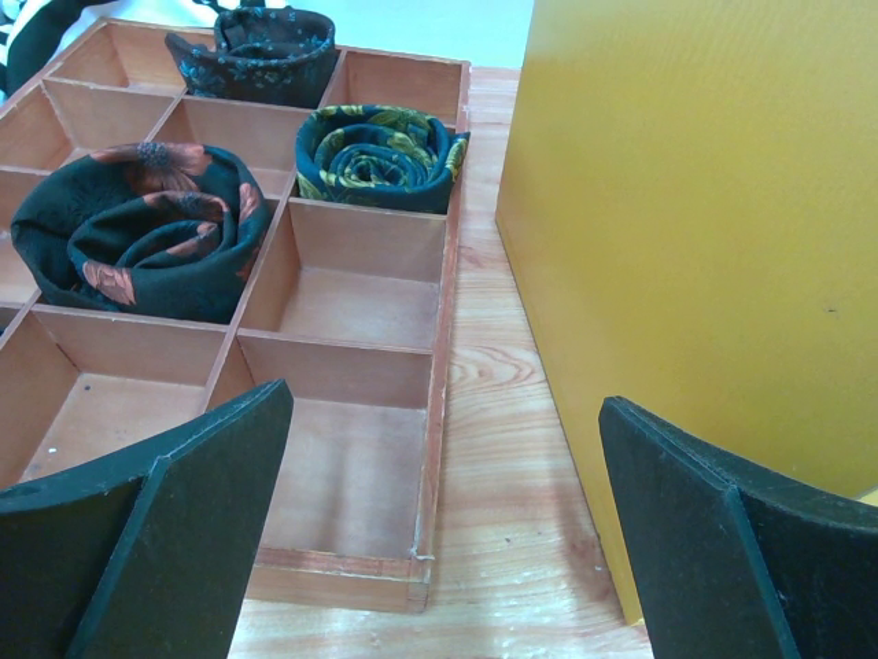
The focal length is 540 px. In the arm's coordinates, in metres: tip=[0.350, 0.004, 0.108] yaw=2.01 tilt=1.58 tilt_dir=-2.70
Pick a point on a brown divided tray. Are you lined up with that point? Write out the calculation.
Brown divided tray: at (343, 315)
Where the gripper would land, going straight down: (436, 475)
Offset right in the image ~ -0.053 m
Offset up in the image ~ 0.109 m
Image right, in the arm's axes = (cos(yaw), sin(yaw)) = (cos(2.01), sin(2.01)) = (-0.425, 0.905)
Image up, in the arm's axes = (-sin(yaw), cos(yaw)) = (-0.905, -0.425)
Move = offset right * image right + offset up * image up = -0.053 * (-0.425, 0.905) + 0.109 * (-0.905, -0.425) = (-0.076, -0.094) m
Target = tip + move = (0.350, 0.004) + (-0.076, -0.094) = (0.274, -0.090) m
Distance to move = sqrt((-0.076)**2 + (-0.094)**2) = 0.121 m
Lined up (within 0.02 m)? 0.121 >= 0.02, so no
